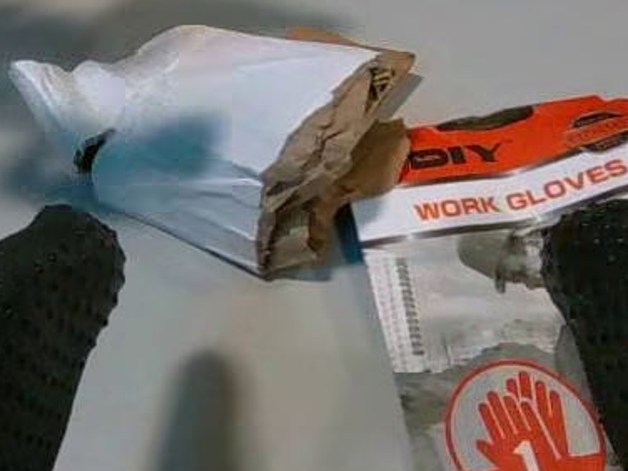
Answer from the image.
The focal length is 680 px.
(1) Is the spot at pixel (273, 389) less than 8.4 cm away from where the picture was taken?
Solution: no
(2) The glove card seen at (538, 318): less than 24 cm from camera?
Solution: yes
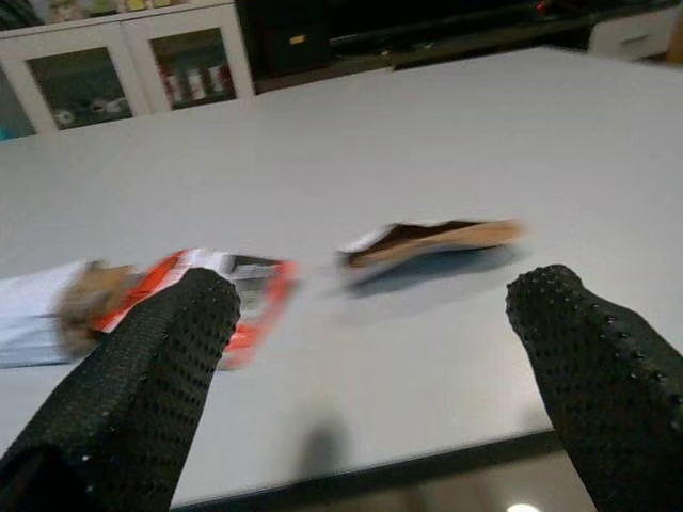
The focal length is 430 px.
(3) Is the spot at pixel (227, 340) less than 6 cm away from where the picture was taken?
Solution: no
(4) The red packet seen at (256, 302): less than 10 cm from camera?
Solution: no
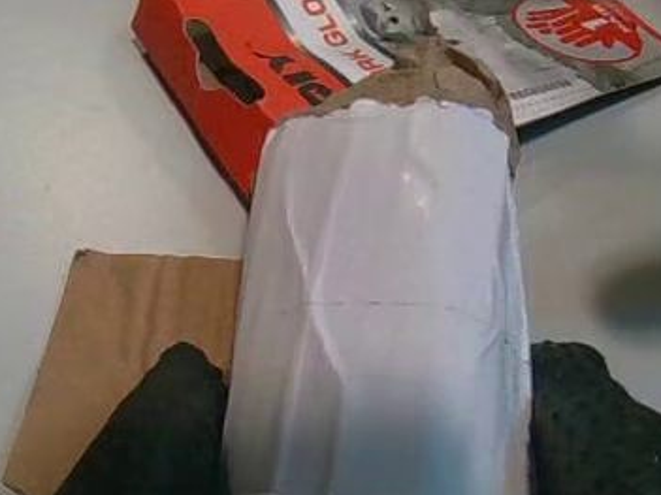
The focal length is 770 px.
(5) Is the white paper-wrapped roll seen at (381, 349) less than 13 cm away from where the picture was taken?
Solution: yes
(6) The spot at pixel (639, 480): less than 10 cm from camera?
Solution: yes
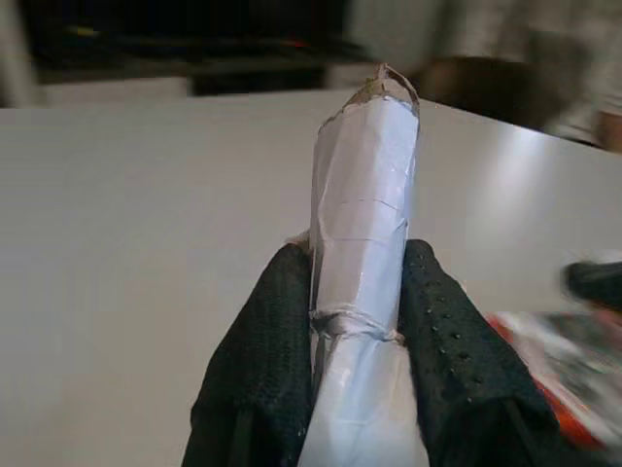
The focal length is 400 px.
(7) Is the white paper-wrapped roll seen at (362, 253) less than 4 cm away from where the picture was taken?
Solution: no
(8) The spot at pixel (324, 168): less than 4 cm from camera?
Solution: no
